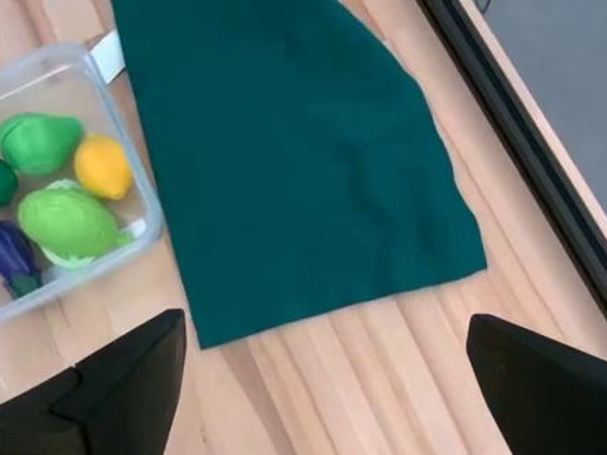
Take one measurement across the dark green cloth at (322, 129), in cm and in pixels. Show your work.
Actual span ≈ 22.3 cm
Opposite edges: (156, 175), (424, 102)
Apparent span = √((424 - 156)² + (175 - 102)²) = 278 px
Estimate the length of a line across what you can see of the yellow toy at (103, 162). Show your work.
Actual span ≈ 4.6 cm
Opposite edges: (103, 136), (103, 197)
Apparent span = 197 - 136 = 61 px
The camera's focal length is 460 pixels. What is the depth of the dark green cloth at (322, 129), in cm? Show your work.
Depth = focal length × actual span / apparent span = 460 × 22.3 / 278 = 36.9 cm
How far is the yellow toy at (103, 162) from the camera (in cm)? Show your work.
Depth = focal length × actual span / apparent span = 460 × 4.6 / 61 = 34.7 cm
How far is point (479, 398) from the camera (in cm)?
33.2
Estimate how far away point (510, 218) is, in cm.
35.0
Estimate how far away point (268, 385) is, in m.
0.34
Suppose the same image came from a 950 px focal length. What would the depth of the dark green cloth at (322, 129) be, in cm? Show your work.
Depth = focal length × actual span / apparent span = 950 × 22.3 / 278 = 76.2 cm
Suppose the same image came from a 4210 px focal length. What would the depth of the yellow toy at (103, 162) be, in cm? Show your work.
Depth = focal length × actual span / apparent span = 4210 × 4.6 / 61 = 317.5 cm
